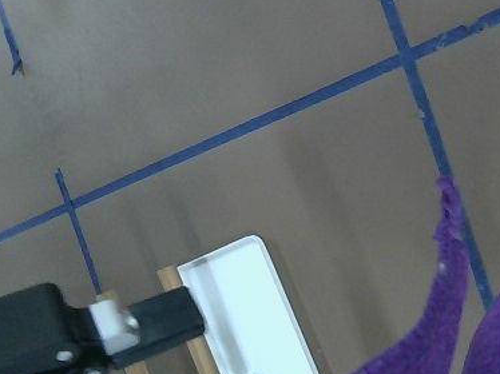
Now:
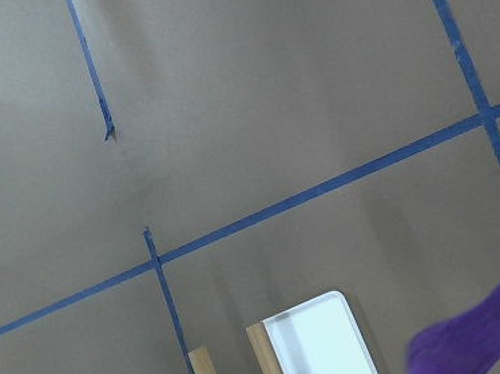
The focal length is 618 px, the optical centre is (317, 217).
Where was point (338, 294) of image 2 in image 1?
[257, 239]
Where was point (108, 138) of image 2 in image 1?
[16, 72]
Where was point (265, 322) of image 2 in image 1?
[181, 268]
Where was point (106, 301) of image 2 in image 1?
[17, 246]
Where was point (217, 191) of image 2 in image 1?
[132, 132]
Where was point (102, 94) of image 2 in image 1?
[8, 24]
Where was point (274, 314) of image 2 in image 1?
[191, 259]
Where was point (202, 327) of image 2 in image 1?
[118, 274]
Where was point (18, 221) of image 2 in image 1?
out of view
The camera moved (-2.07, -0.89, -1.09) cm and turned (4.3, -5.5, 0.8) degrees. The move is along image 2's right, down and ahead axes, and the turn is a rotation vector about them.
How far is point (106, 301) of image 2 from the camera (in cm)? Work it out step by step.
Match in image 1: (17, 246)
Lens distortion: small
With the camera's turn undone = (17, 246) rotated by (-4.3, 5.5, -0.8) degrees = (86, 294)
Shift in x = 86 − 106 = -20 px
Pixels from centre = 86 − 317 = -231 px
Depth = (focal length × move right − pixels from centre × move ahead) ÷ shift = (618 × (-2.07) − (-231) × (-1.09)) ÷ (-20) = (-1279.26 − 251.79) ÷ (-20) = -1531.05 ÷ (-20) = 76.6 cm
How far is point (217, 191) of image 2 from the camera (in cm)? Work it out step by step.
Match in image 1: (132, 132)
Lens distortion: small
With the camera's turn undone = (132, 132) rotated by (-4.3, 5.5, -0.8) degrees = (195, 182)
Shift in x = 195 − 217 = -22 px
Pixels from centre = 195 − 317 = -122 px
Depth = (focal length × move right − pixels from centre × move ahead) ÷ shift = (618 × (-2.07) − (-122) × (-1.09)) ÷ (-22) = (-1279.26 − 132.98) ÷ (-22) = -1412.24 ÷ (-22) = 64.2 cm
